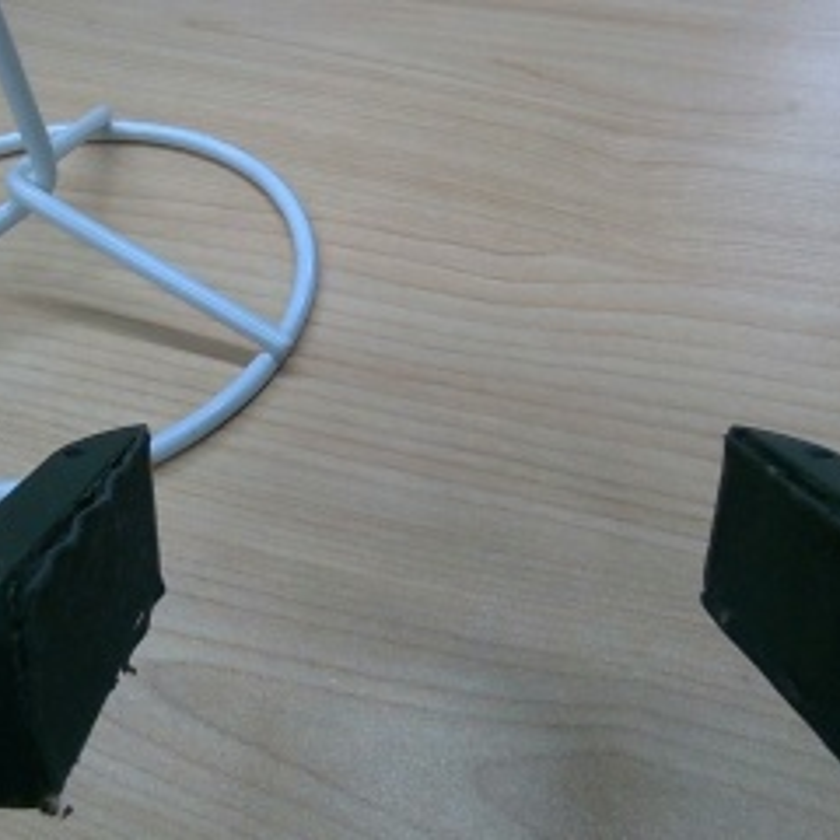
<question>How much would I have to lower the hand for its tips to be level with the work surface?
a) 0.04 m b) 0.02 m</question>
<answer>a</answer>
